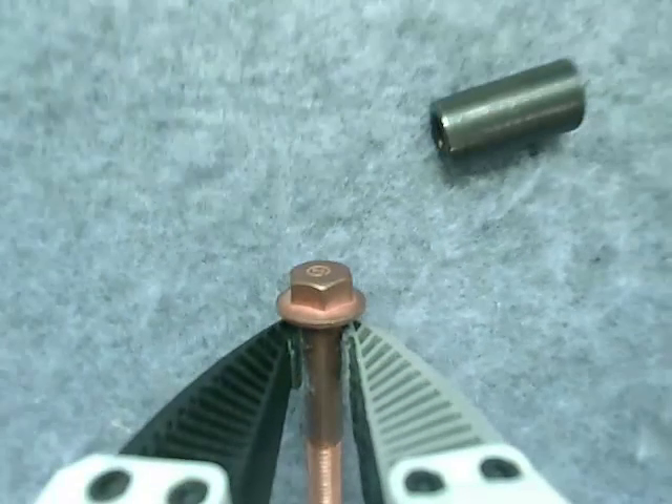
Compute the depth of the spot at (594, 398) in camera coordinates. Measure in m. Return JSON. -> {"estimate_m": 0.140}
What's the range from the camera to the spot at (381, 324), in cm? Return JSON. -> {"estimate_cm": 14.0}
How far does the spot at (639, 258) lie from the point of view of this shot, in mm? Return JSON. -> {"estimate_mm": 133}
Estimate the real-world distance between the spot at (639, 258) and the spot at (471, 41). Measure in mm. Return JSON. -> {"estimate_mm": 76}
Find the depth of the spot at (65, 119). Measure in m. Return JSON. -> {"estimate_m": 0.135}
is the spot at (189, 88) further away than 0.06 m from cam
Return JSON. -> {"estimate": true}
